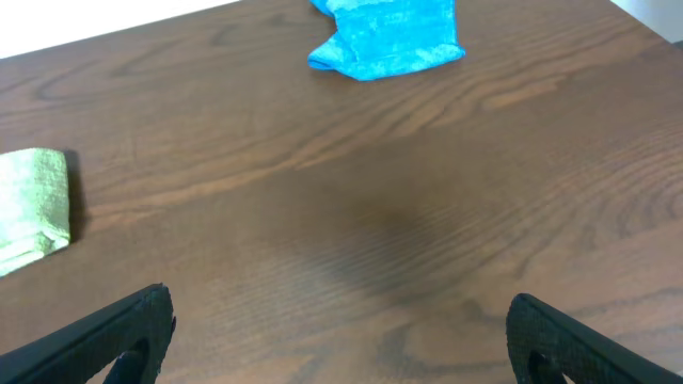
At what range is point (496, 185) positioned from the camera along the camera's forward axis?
13.54 inches

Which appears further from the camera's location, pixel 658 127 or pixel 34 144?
pixel 34 144

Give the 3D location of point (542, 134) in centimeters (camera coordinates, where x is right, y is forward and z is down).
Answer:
(22.2, 37.3, -6.0)

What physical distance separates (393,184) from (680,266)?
253mm

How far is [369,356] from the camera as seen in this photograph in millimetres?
270

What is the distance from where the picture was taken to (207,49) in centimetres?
48.5

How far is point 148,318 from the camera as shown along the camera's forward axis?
83mm

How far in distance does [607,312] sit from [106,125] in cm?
54.9

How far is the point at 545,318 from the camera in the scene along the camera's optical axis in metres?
0.077

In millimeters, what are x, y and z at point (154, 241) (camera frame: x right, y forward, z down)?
(-178, 333, 50)

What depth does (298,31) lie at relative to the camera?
0.493m

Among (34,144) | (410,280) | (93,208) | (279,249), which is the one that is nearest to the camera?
(410,280)

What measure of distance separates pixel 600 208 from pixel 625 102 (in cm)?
15.5

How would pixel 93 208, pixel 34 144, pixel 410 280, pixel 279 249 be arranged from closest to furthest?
1. pixel 410 280
2. pixel 279 249
3. pixel 93 208
4. pixel 34 144

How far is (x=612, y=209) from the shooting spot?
0.323 metres

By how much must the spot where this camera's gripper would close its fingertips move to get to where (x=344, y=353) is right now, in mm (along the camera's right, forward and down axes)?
(5, 178, 94)

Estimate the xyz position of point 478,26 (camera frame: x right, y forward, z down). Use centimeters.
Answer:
(19.4, 47.7, -22.8)

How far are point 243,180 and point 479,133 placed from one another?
26.0 centimetres

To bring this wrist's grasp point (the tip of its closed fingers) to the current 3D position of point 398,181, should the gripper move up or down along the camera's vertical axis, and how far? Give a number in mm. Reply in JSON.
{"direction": "up", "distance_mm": 43}

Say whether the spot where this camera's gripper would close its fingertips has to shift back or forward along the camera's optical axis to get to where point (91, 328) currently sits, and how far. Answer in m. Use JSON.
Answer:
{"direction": "back", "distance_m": 0.025}

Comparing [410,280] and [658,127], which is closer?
[410,280]

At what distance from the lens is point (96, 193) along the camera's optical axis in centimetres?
36.6

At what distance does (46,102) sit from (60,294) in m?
0.280

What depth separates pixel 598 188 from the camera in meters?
0.335

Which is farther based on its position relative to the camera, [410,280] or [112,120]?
[112,120]

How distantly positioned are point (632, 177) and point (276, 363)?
377 mm

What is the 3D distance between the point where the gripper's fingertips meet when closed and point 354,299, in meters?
0.208
